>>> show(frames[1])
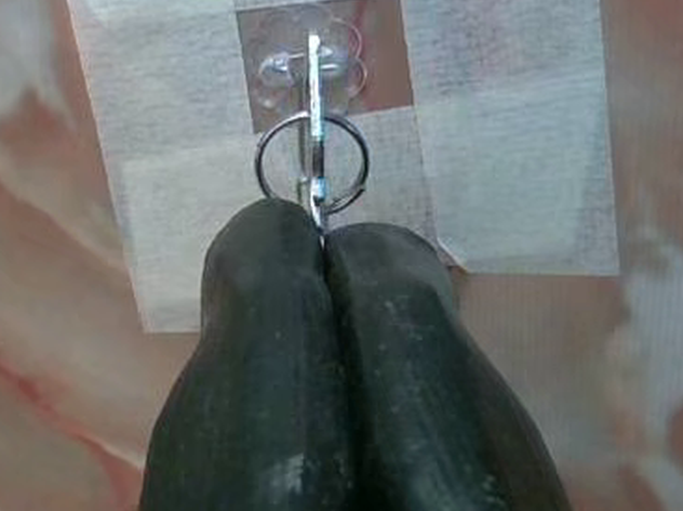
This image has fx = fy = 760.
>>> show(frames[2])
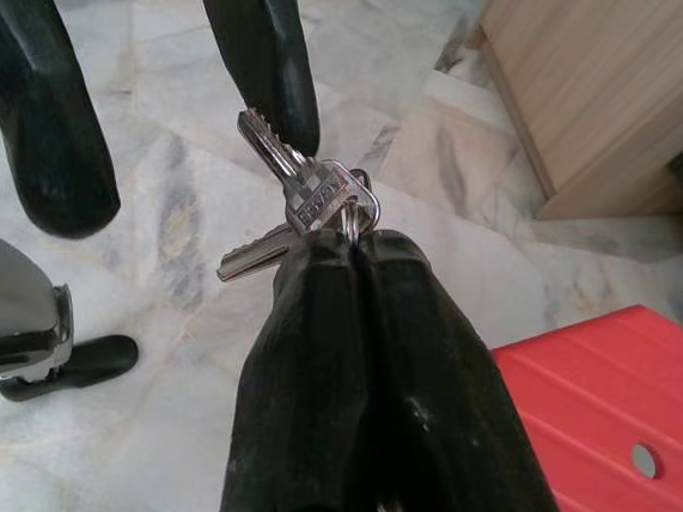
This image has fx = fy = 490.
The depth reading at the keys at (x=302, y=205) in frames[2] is 10 cm.
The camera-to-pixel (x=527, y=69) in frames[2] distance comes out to 109 cm.
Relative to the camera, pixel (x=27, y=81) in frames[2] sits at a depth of 8 cm.
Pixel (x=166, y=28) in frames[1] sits 14 cm from the camera.
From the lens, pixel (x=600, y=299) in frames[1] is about 15 cm away.
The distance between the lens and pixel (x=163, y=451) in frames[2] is 73 cm.
